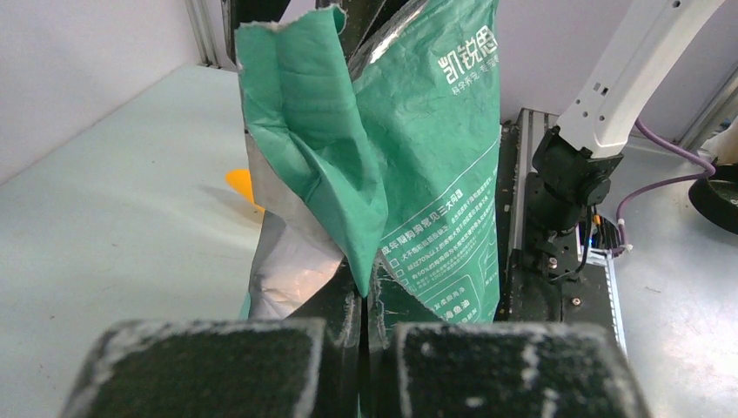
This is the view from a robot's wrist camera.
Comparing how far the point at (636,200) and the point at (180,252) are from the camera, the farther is the point at (636,200).
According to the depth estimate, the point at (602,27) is 62.2cm from the camera.
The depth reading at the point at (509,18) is 65.6cm.
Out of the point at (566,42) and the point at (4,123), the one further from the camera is the point at (566,42).
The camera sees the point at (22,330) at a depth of 40.2cm.
